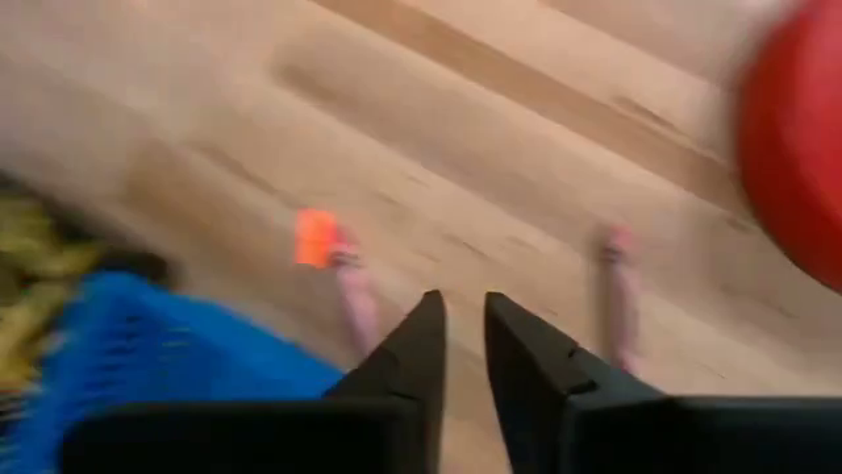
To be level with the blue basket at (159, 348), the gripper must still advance 5 cm.
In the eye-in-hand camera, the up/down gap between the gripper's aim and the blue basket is 5 cm down.
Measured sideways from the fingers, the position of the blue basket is 12 cm left.
